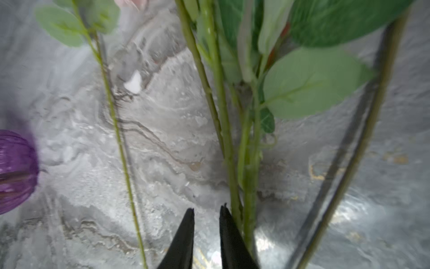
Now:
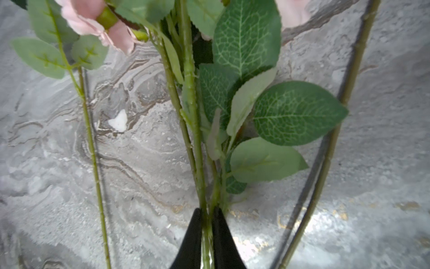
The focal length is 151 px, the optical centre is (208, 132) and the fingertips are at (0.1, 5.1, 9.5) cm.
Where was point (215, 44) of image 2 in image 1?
out of view
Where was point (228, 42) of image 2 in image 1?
out of view
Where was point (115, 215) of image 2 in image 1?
[136, 176]
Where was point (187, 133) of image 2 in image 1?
[205, 76]
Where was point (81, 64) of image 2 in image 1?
[96, 28]
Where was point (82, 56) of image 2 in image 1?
[96, 20]
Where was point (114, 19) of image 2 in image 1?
out of view
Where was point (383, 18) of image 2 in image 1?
out of view
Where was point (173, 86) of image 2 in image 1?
[188, 25]
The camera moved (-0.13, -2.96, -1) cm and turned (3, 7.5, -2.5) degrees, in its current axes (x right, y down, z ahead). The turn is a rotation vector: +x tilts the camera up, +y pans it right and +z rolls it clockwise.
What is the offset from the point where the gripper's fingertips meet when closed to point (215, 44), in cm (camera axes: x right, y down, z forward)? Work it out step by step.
Same point in image 1: out of view, so can't triangulate
Depth by eye ≈ 7.9 cm
Right of the camera ≈ 0.4 cm
Down from the camera ≈ -4.3 cm
Offset = (right, down, depth) - fingertips = (0.4, -4.3, 7.9) - (0.1, 5.1, 9.5) = (0.3, -9.4, -1.6) cm
Is that point where the fingertips would close? no
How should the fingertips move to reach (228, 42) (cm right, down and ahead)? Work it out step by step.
Same point in image 1: out of view, so can't triangulate
Depth by eye ≈ 7.7 cm
Right of the camera ≈ 1.0 cm
Down from the camera ≈ -4.3 cm
Offset = (right, down, depth) - fingertips = (1.0, -4.3, 7.7) - (0.1, 5.1, 9.5) = (0.9, -9.4, -1.8) cm
Is that point where the fingertips would close? no
